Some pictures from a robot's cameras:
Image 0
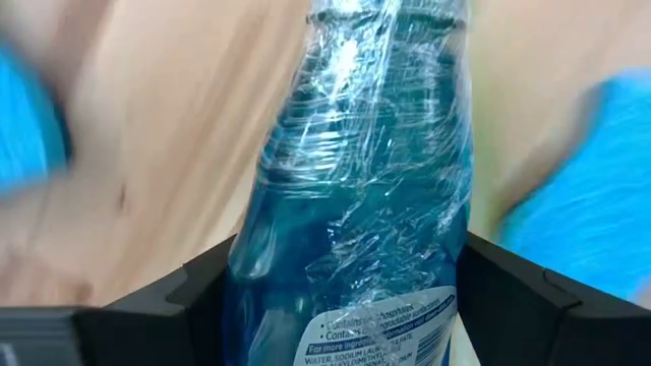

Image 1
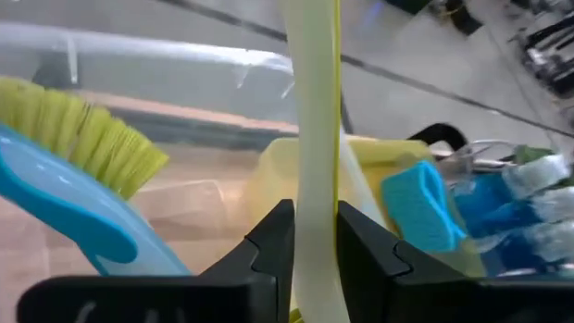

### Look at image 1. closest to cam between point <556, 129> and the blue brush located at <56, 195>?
blue brush located at <56, 195>

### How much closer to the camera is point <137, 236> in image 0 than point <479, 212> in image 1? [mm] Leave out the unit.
226

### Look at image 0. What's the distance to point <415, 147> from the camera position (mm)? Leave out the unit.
69

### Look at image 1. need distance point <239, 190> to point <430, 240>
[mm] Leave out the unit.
237

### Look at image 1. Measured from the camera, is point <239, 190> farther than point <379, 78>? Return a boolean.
false

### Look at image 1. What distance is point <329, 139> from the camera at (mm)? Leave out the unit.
87

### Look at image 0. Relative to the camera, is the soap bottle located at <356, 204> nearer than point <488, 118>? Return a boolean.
true

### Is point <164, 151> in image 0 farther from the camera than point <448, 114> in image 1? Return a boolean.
false

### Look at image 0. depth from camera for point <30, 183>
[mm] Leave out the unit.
147

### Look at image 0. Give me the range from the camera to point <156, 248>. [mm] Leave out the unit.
154

